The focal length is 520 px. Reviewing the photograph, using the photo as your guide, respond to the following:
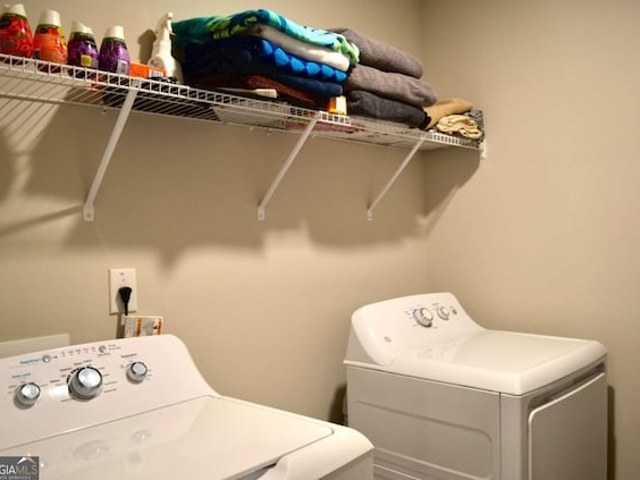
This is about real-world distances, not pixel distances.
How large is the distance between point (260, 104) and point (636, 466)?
5.82ft

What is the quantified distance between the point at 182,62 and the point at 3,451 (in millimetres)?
1031

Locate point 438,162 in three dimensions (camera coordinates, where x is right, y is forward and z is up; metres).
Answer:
(0.54, 2.35, 0.35)

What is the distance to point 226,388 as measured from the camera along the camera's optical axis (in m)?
1.64

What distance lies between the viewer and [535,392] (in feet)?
4.55

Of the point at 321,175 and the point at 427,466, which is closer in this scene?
the point at 427,466

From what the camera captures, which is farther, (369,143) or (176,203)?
(369,143)

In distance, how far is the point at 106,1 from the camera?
1.39 meters

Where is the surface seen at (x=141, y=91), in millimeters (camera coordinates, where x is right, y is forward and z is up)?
(-413, 1215, 344)

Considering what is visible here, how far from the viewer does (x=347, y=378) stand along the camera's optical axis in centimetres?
177

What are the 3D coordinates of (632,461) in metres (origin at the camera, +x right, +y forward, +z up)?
(1.11, 1.82, -0.78)

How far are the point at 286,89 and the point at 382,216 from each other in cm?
90

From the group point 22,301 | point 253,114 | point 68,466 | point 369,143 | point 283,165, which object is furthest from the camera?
point 369,143

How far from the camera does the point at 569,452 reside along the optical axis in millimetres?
1529

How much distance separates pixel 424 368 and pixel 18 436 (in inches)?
41.1

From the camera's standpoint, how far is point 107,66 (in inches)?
47.4

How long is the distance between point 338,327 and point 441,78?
3.98 feet

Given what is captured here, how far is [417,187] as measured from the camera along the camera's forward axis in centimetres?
237

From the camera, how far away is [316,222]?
191cm

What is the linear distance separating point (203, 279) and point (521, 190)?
130cm

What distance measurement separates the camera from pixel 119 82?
1172 millimetres

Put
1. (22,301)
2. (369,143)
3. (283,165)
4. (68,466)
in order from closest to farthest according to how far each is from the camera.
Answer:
(68,466) < (22,301) < (283,165) < (369,143)

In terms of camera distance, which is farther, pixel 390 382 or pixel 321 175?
pixel 321 175
